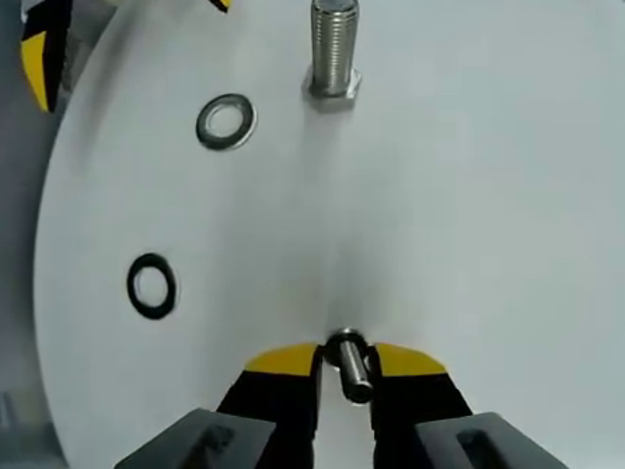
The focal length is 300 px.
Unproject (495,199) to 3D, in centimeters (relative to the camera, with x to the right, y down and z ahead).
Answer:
(10.0, -1.8, 14.1)

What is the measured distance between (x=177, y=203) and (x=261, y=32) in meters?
0.121

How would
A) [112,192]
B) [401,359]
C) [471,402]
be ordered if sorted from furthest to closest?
[112,192], [471,402], [401,359]

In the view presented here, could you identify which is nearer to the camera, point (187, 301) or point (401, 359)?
point (401, 359)

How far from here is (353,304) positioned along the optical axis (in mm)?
138

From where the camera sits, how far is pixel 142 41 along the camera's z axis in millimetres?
167

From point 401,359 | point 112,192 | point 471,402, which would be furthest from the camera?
point 112,192

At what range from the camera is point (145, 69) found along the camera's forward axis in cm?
16.2

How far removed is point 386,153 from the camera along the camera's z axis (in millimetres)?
146

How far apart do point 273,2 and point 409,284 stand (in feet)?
0.680

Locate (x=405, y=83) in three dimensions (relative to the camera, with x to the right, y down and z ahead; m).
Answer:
(0.053, -0.088, 0.151)

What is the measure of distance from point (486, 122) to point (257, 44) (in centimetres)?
15.1

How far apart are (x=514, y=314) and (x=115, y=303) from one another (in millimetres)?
226

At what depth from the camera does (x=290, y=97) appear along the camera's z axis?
15.2cm

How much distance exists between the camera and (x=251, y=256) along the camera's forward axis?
0.143 m

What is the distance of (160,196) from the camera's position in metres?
0.149

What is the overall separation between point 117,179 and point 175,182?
46 millimetres

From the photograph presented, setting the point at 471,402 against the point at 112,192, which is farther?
the point at 112,192

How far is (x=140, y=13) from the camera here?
0.568 ft

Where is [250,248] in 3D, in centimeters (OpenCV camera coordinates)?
(-3.0, 0.7, 14.4)

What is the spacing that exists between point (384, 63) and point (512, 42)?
11.8cm

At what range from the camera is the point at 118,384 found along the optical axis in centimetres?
13.8

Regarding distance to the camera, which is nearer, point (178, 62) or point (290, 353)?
point (290, 353)
